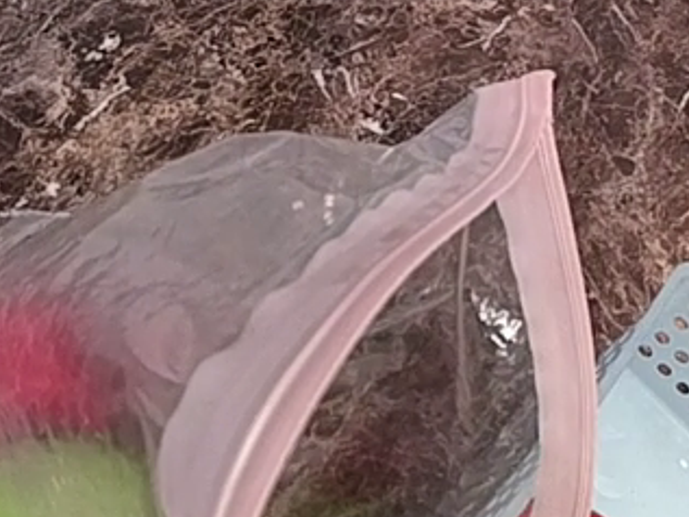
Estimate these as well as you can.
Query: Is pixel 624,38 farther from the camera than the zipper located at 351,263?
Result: yes
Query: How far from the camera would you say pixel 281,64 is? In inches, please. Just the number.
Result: 17.2
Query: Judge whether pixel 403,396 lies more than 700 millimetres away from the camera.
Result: no
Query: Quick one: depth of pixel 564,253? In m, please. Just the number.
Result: 0.155
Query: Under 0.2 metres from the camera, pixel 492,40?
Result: no
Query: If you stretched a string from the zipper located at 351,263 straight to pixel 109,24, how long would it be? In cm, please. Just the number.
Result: 38.1
